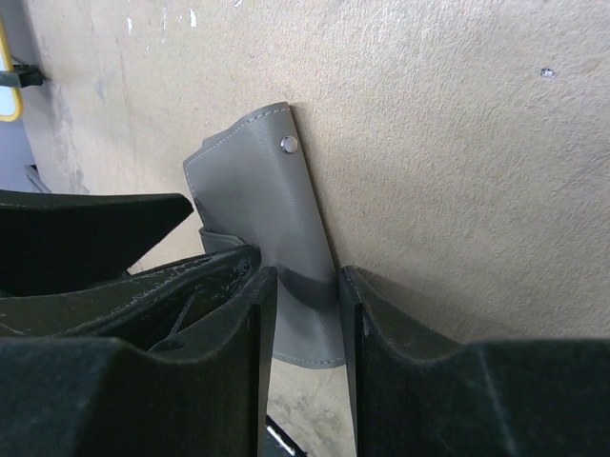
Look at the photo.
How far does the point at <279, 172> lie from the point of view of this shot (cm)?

Roughly 14.2 cm from the viewpoint.

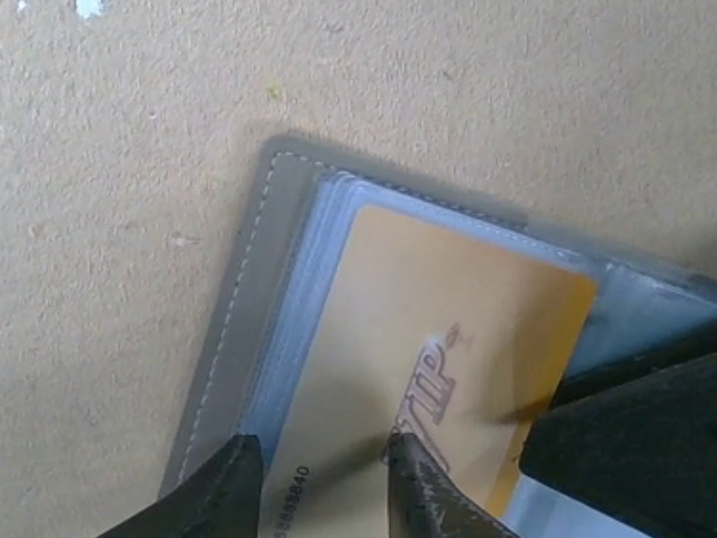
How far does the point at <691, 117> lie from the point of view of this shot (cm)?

Roughly 16.7 cm from the viewpoint.

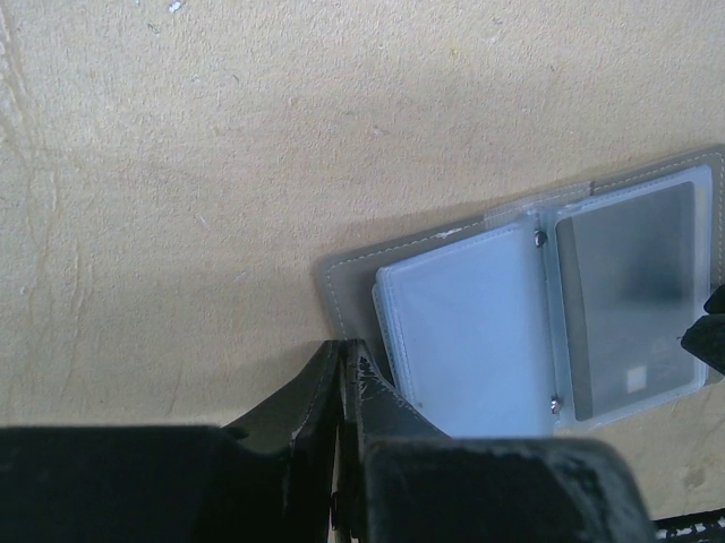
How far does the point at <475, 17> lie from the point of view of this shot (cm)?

Roughly 13.5 cm from the viewpoint.

